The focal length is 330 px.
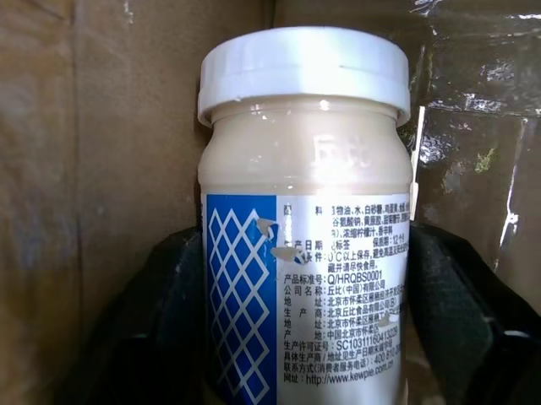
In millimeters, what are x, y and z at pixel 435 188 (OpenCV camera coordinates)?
(52, -5, 102)

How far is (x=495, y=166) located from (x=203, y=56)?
0.298 ft

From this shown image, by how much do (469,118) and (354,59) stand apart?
51 millimetres

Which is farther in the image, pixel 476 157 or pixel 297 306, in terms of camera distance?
pixel 476 157

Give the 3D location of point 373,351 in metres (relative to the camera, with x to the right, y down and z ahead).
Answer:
(0.024, 0.033, 0.073)

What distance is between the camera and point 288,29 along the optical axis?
6.9 cm

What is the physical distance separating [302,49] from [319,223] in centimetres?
3.6

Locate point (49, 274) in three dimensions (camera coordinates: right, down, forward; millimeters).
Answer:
(-41, 13, 62)

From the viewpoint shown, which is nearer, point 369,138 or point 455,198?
point 369,138

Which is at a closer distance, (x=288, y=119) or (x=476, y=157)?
(x=288, y=119)

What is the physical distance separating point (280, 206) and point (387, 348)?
4.2 cm

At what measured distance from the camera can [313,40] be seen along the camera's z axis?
2.70 inches

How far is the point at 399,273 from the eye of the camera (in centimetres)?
7.8

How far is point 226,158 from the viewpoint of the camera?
0.246ft

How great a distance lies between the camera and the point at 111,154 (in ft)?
0.231

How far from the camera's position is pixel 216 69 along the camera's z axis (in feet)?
0.250

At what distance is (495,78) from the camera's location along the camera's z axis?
0.097 meters

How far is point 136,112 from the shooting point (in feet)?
0.248

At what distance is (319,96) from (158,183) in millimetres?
44

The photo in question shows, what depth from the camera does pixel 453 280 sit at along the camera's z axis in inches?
2.69

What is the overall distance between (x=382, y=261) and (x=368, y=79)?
4.0 centimetres
